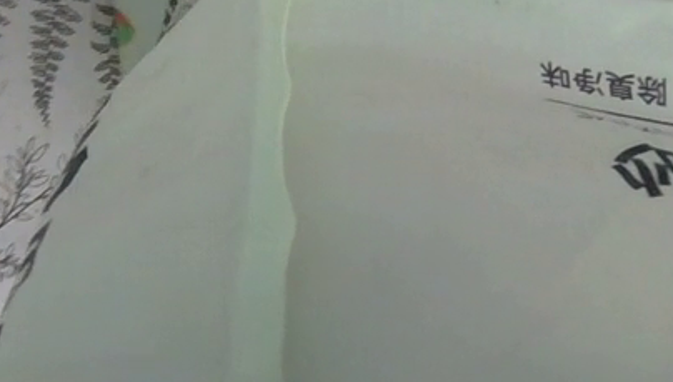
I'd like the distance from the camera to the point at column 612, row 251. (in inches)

Around 3.6 in.

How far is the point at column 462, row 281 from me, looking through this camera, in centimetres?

Around 8.7 cm.

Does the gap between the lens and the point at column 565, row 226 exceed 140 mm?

No.

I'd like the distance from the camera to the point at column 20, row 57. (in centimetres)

Around 18.2 cm.

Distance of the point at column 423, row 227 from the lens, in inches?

Around 3.6 in.

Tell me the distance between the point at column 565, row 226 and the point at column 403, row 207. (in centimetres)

Around 2.2 cm.

